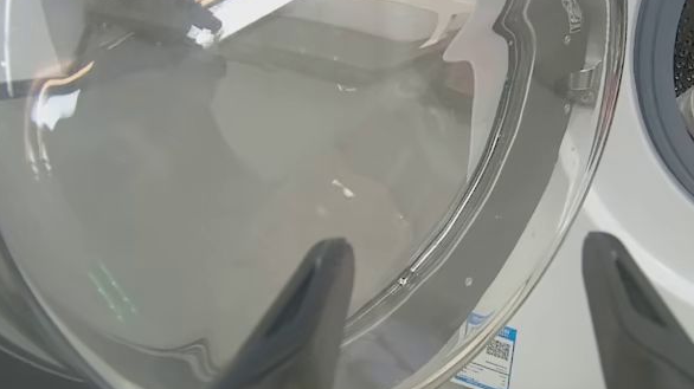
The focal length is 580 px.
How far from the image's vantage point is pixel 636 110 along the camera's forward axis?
0.43 m

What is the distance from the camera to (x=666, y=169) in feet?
1.45

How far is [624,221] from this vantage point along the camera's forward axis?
19.04 inches

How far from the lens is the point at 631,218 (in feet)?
1.57
